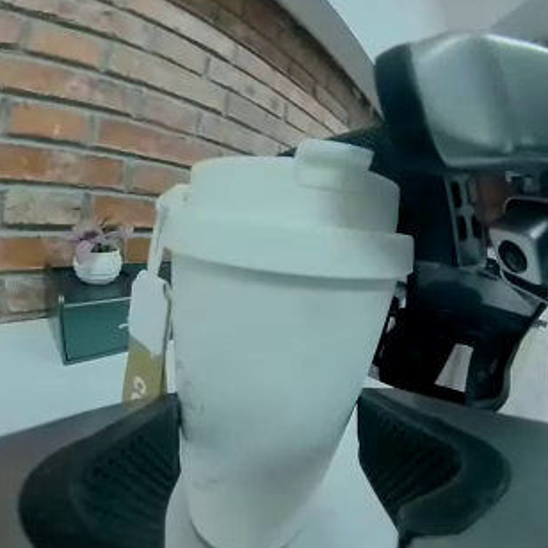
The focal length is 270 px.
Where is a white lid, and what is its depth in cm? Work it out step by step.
Pixel: (312, 210)
Endpoints: (285, 157), (285, 273)
Size in pixels = 273 − 157 = 116 px
Actual size ≈ 2.6 cm
Distance from the camera = focal length × actual size ÷ size in pixels = 270 × 2.6 ÷ 116 = 6.1 cm
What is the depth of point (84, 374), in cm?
23.9
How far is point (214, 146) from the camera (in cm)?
49.4
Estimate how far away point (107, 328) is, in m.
0.273
